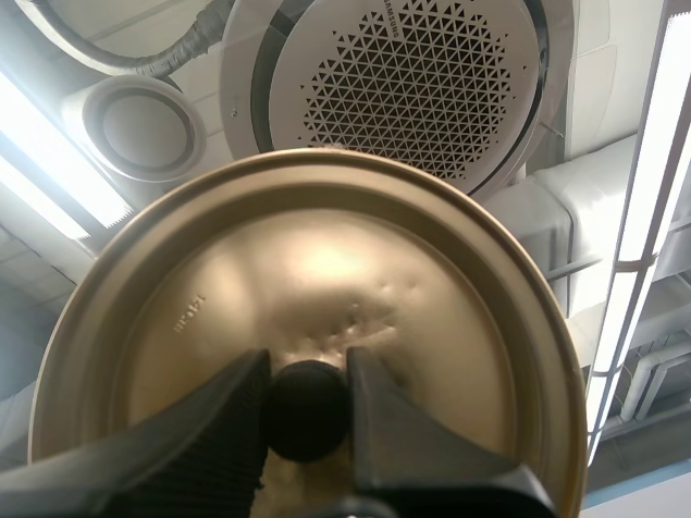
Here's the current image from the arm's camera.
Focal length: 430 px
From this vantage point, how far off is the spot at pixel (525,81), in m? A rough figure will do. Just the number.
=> 1.1
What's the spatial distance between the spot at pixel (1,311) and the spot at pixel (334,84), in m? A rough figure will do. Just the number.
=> 2.5
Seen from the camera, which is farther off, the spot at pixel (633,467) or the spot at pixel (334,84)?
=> spot at pixel (633,467)
